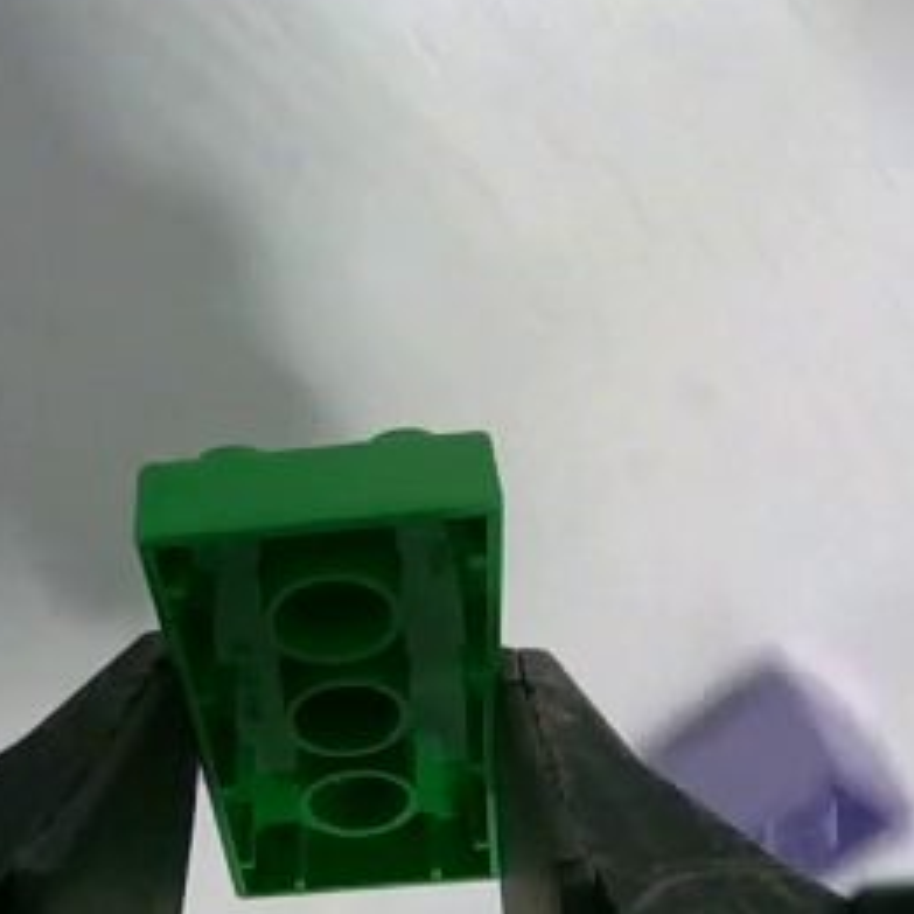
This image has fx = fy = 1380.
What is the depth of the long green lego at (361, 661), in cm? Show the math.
Actual size ~ 3.0 cm
Edges: (183, 676), (497, 650)
Size in the image = sqrt((497 - 183)**2 + (676 - 650)**2) = 315 px
Distance = focal length * actual size / size in the image = 1380 * 3.0 / 315 = 13.1 cm
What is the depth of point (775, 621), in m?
0.238
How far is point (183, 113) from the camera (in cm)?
15.5
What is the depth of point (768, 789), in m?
0.232
